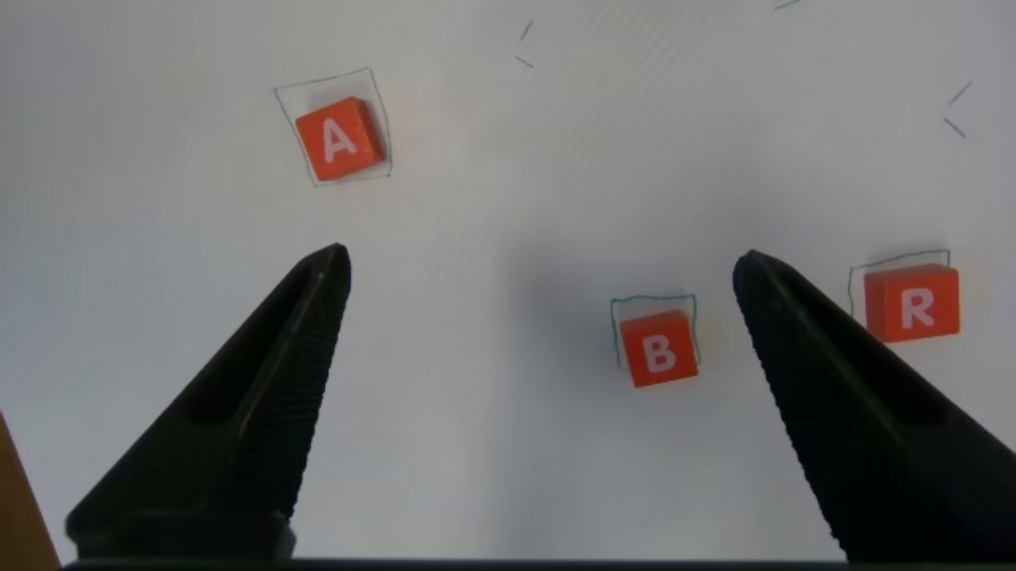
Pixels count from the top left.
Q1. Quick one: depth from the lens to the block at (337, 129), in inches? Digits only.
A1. 9.0

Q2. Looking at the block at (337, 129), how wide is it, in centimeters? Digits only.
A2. 3.2

